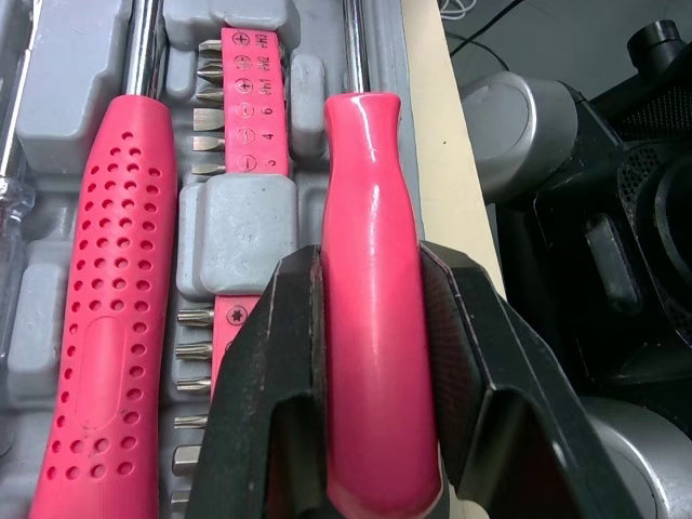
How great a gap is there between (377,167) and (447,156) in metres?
0.063

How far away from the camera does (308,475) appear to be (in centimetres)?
6.3

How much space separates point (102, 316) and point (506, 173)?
27.7cm

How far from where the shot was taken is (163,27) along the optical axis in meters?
0.118

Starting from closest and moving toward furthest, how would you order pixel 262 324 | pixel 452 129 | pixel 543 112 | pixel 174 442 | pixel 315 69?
pixel 262 324, pixel 174 442, pixel 315 69, pixel 452 129, pixel 543 112

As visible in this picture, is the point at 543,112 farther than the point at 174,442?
Yes

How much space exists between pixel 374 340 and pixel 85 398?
0.060 m

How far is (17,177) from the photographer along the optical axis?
96mm

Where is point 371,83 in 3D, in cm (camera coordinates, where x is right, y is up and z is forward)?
(0.7, 5.0, 12.2)

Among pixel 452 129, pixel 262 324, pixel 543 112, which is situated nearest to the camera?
pixel 262 324

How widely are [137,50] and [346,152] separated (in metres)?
0.065

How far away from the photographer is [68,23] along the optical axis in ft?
0.360

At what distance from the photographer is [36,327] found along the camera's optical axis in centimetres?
9.1

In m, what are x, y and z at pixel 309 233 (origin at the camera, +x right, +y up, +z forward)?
(-0.010, 0.007, 0.116)

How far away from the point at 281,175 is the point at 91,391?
0.062 meters

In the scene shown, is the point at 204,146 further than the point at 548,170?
No

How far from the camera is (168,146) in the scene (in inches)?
4.13

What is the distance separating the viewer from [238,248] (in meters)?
0.096

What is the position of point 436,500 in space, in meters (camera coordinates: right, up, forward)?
(0.015, -0.042, 0.073)

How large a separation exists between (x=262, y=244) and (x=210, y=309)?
19 millimetres

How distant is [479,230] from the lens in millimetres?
142

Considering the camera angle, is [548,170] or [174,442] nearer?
[174,442]

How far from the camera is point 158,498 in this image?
86 mm
